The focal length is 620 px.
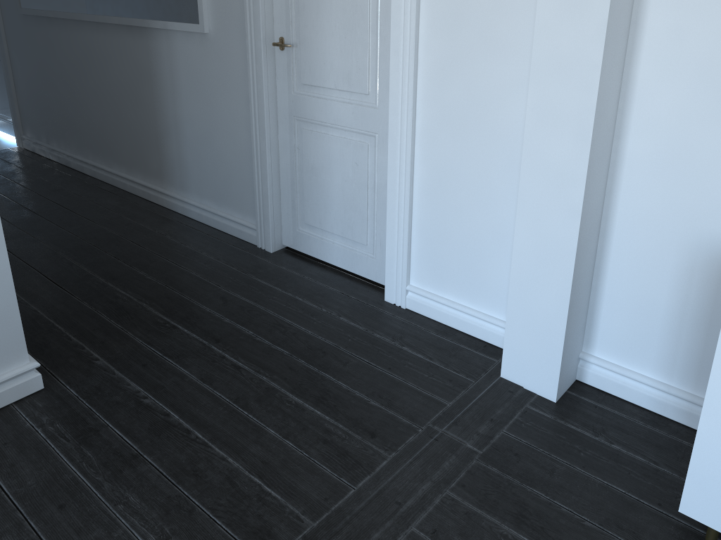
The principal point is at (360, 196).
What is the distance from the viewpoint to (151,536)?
5.55ft

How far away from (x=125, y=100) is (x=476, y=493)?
332 cm

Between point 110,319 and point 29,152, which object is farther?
point 29,152

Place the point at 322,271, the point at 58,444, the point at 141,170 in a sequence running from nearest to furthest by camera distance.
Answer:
the point at 58,444 < the point at 322,271 < the point at 141,170

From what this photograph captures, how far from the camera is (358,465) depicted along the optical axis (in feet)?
6.37

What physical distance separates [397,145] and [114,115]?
2.47m

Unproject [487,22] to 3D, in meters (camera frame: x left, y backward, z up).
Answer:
(-0.46, -2.25, 0.63)

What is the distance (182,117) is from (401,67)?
1.71 meters

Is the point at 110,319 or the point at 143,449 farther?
the point at 110,319

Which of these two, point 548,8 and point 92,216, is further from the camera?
point 92,216

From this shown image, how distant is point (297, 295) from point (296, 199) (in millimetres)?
565

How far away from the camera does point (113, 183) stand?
4.46 m

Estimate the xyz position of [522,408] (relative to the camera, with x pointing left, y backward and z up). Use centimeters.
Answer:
(-57, -220, -75)

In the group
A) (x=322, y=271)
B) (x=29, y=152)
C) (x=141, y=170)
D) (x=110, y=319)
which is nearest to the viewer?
(x=110, y=319)

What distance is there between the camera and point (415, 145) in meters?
2.61

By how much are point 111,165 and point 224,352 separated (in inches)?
97.0

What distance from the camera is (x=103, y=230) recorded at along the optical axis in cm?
369

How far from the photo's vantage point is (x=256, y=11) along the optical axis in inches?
118

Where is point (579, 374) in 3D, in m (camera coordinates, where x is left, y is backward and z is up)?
(-0.83, -2.34, -0.67)

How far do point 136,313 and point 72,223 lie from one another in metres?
1.31

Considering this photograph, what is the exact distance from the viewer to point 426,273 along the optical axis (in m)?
2.75

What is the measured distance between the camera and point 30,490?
1.84 metres

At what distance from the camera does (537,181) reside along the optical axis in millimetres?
2058
